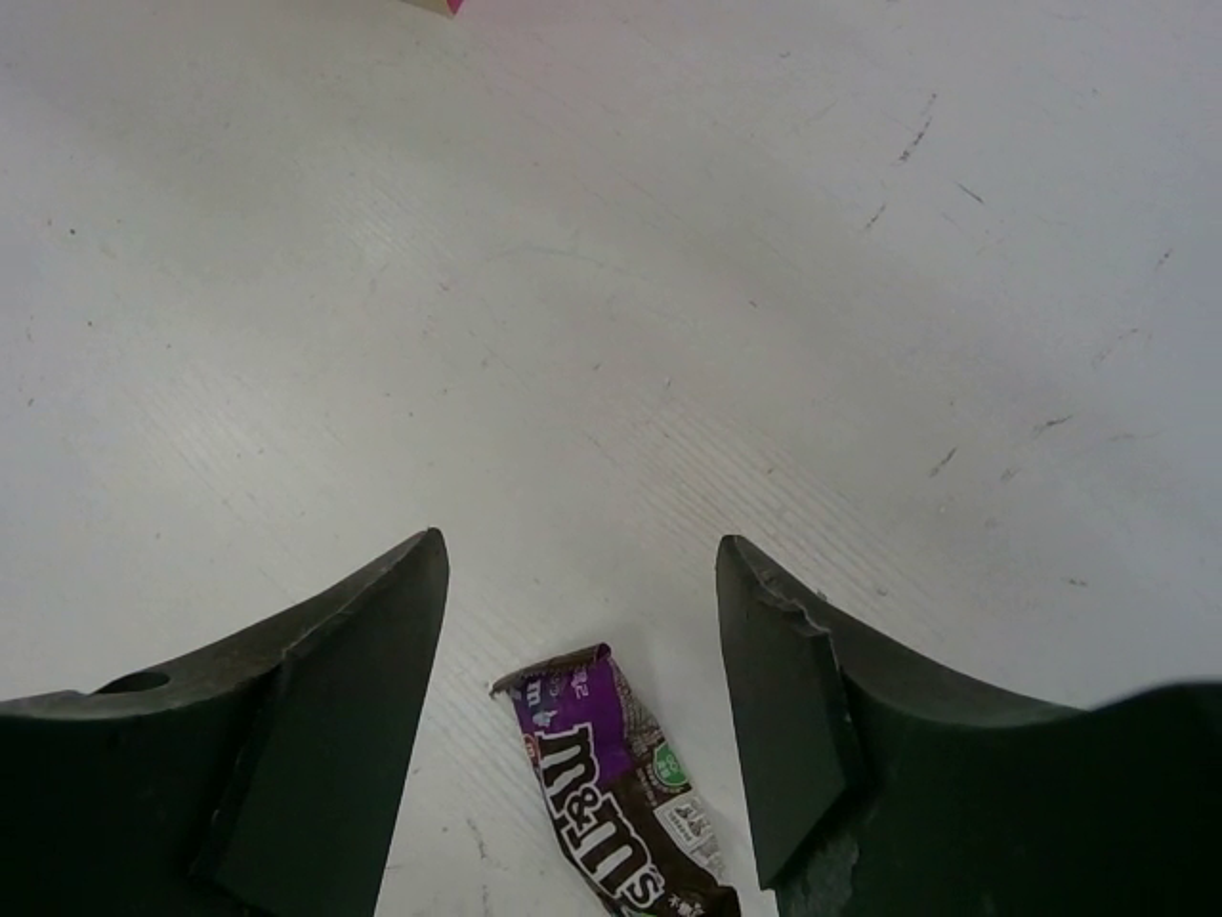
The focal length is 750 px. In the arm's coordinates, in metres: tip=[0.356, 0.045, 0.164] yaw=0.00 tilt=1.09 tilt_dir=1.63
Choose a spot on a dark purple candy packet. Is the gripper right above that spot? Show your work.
Dark purple candy packet: pixel (611, 784)
Spot straight below the gripper: (638, 588)
Error right in the picture ≈ -0.009 m
Error up in the picture ≈ -0.069 m
Picture right, in the arm's axes = (cos(yaw), sin(yaw)) = (cos(0.00), sin(0.00)) = (1.000, 0.000)
Picture up, in the arm's axes = (-sin(yaw), cos(yaw)) = (0.000, 1.000)
Move = error right * picture right + error up * picture up = -0.009 * (1.000, 0.000) + (-0.069) * (0.000, 1.000) = (-0.009, -0.069) m
Goal = tip + move = (0.356, 0.045) + (-0.009, -0.069) = (0.347, -0.024) m
Distance to move = sqrt((-0.009)^2 + (-0.069)^2) = 0.070 m
Lined up (within 0.02 m)? 0.070 >= 0.02, so no
